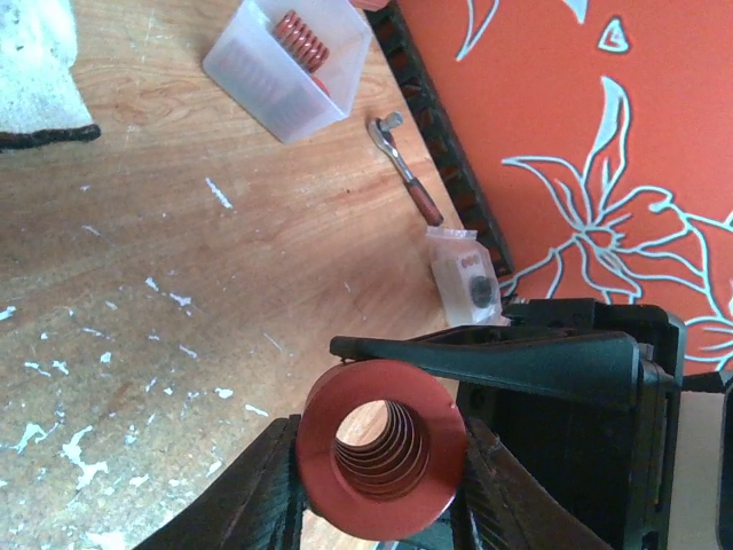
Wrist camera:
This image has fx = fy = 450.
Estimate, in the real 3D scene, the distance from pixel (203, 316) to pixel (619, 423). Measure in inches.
9.8
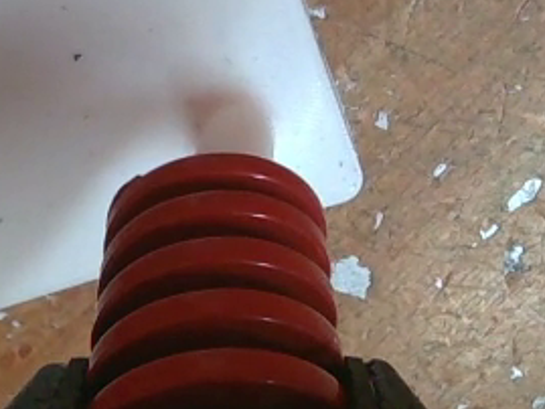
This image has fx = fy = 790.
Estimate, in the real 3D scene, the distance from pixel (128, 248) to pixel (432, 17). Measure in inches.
3.7
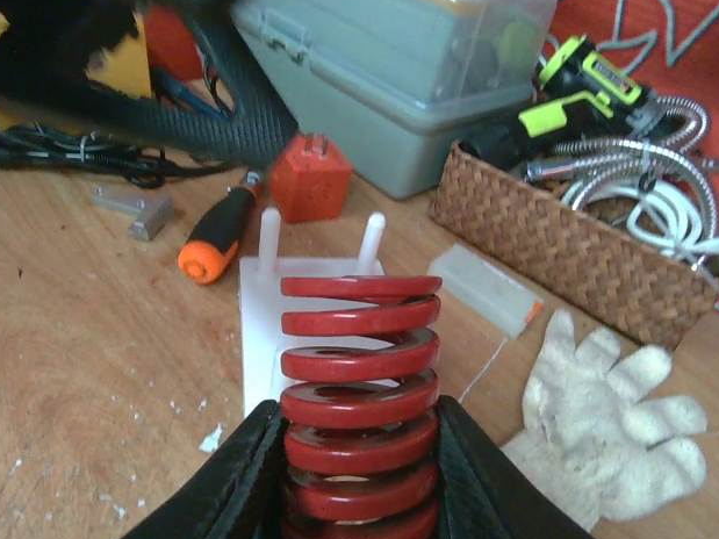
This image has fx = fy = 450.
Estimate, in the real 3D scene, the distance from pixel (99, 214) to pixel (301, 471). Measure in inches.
15.3
